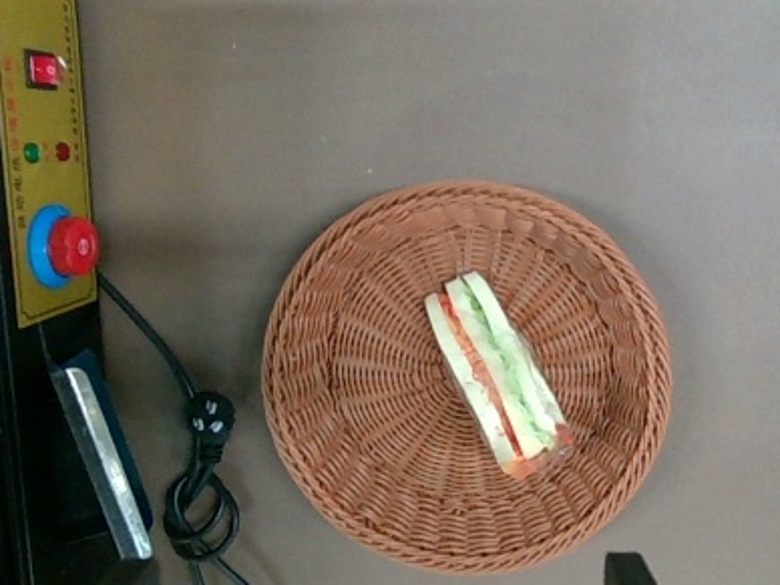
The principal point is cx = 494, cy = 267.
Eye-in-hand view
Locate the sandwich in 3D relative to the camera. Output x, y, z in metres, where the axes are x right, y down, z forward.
(0.011, 0.088, 0.531)
